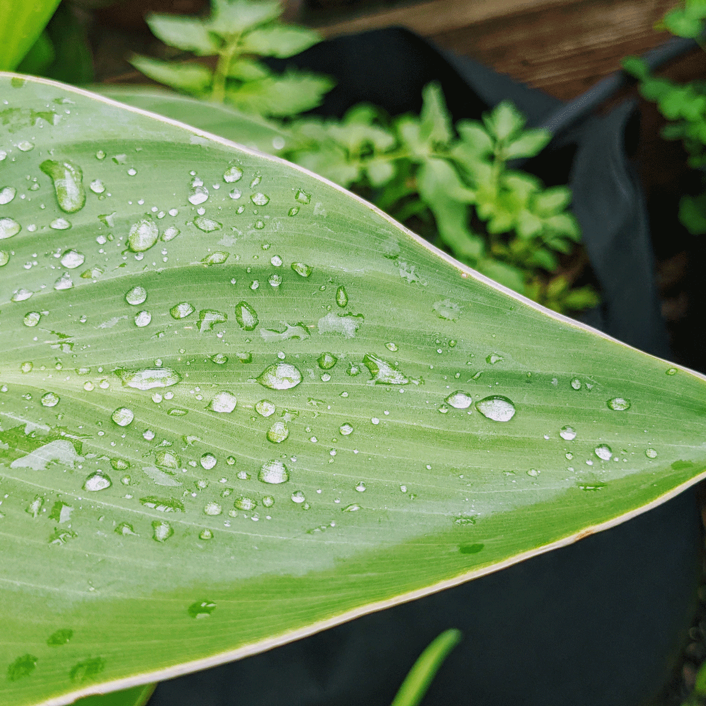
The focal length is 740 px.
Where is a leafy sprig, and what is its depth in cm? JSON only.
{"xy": [456, 189], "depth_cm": 29.4}
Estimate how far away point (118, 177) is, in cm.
20.3
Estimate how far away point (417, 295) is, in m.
0.191
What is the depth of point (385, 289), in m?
0.192
